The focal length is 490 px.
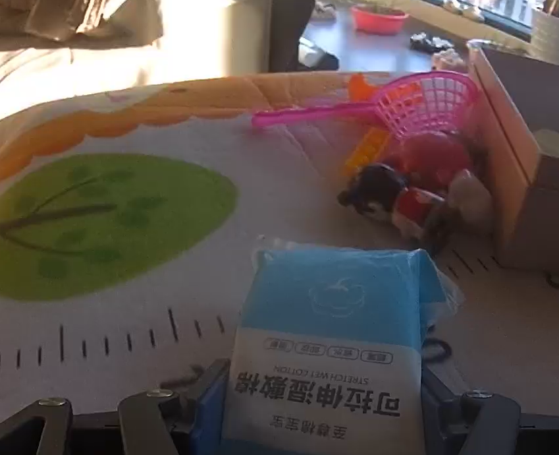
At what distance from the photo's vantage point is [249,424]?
0.341 ft

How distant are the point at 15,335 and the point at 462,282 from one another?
21.4 centimetres

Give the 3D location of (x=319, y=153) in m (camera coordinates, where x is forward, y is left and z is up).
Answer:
(0.331, -0.026, 0.050)

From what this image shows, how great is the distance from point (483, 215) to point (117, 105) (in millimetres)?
303

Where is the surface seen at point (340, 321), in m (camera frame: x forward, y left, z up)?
(0.125, -0.015, -0.024)

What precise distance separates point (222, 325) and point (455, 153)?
0.558 ft

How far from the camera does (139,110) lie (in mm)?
383

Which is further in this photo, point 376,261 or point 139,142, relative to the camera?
point 139,142

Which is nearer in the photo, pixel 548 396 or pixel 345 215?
pixel 548 396

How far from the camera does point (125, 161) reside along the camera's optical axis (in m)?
0.315

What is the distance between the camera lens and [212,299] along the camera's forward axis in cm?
21.9

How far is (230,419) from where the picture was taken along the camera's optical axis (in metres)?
0.106

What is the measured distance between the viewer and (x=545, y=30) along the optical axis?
172.5cm

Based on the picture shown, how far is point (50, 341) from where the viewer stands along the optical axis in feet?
0.631

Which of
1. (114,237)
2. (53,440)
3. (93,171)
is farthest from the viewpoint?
(93,171)

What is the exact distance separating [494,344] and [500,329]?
1.1 centimetres

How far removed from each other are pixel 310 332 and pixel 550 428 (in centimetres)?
6.3

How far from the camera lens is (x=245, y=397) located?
110mm

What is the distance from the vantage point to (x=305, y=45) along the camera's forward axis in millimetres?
2012

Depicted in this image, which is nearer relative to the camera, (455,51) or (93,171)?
(93,171)

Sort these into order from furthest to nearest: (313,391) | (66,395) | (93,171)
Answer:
(93,171) > (66,395) > (313,391)

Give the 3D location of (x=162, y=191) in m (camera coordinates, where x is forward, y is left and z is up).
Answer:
(0.289, 0.070, 0.022)

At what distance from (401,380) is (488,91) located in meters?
0.252
